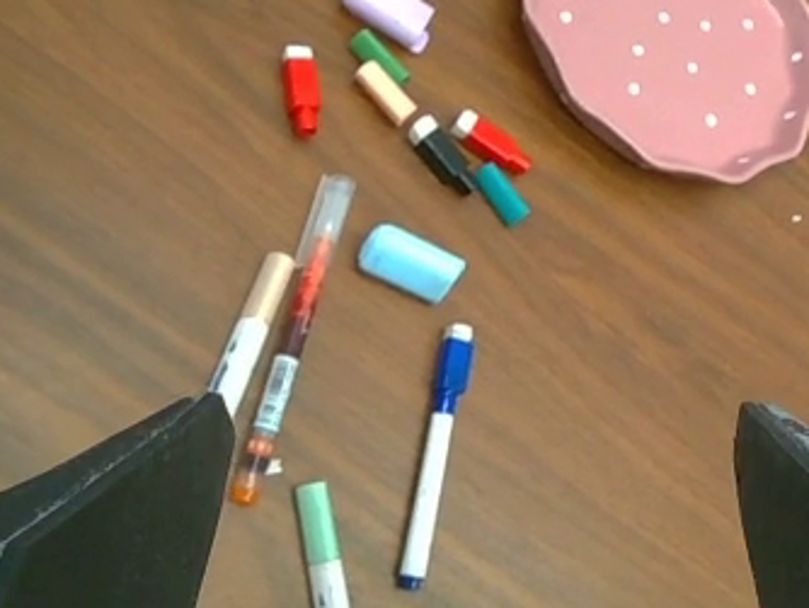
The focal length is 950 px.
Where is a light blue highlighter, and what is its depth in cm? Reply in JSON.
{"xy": [405, 260], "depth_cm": 40.0}
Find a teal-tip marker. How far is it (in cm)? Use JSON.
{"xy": [318, 536], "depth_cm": 35.8}
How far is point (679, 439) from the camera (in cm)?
45.6
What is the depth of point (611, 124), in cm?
46.6
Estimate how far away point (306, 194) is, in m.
0.407
